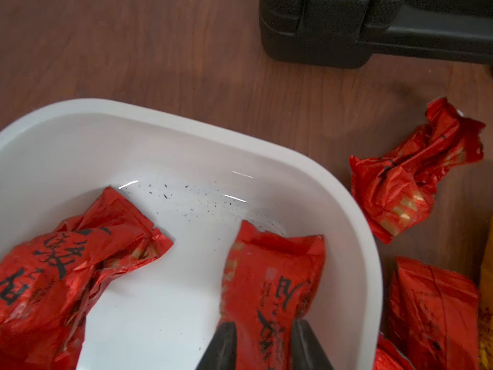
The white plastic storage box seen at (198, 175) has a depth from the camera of 14.8 centimetres.
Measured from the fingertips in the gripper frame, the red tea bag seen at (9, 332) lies 10.0 centimetres to the left, 0.2 centimetres up and 0.0 centimetres back.
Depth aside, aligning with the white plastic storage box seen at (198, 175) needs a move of 4.2 centimetres to the left and 3.3 centimetres up.
